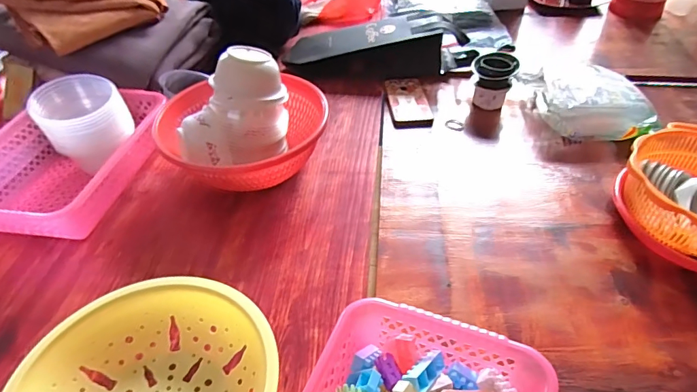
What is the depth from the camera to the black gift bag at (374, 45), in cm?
90.1
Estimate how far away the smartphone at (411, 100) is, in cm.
84.2
